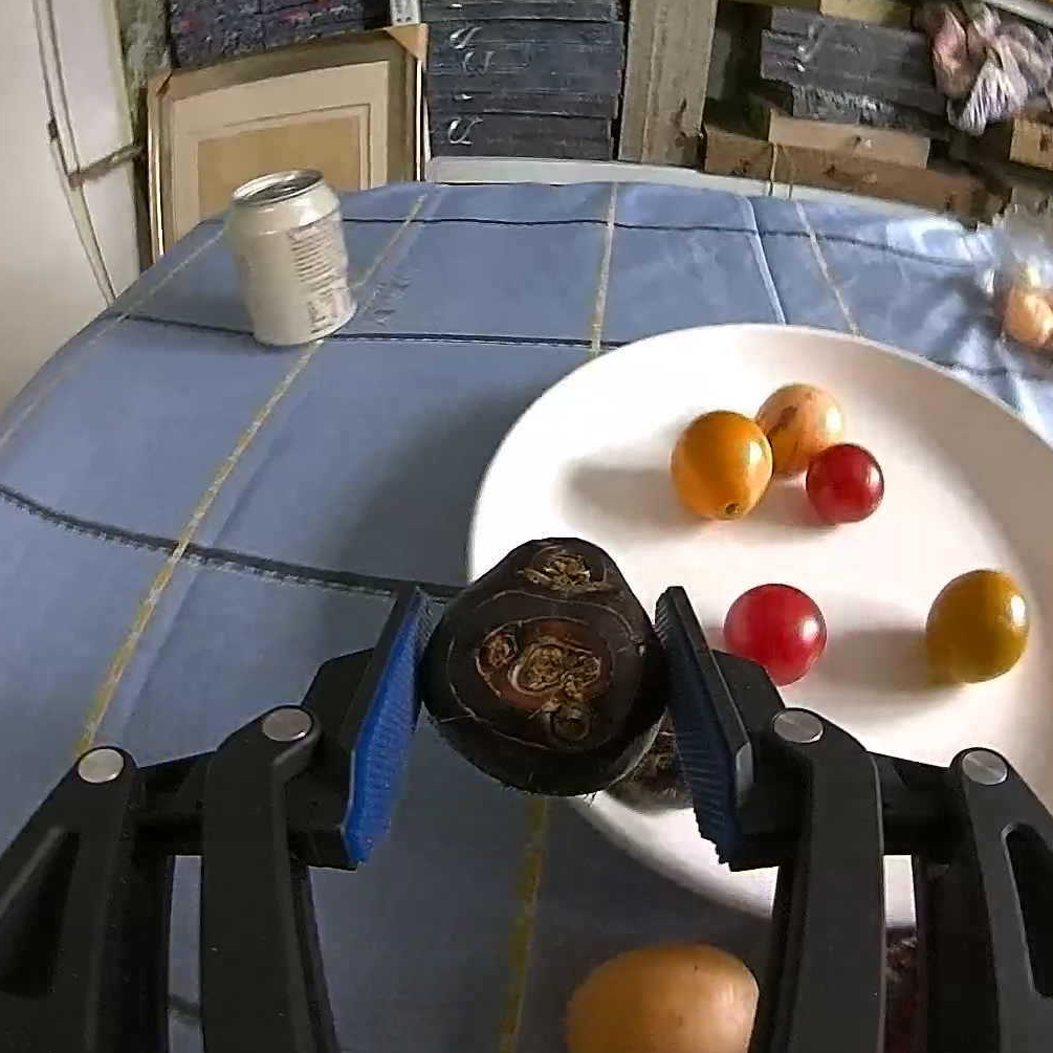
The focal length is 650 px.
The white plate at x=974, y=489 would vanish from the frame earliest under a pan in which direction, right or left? left
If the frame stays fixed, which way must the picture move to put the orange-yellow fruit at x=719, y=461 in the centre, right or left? left
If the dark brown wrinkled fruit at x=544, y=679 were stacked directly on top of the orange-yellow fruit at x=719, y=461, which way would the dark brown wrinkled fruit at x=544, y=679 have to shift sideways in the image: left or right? right
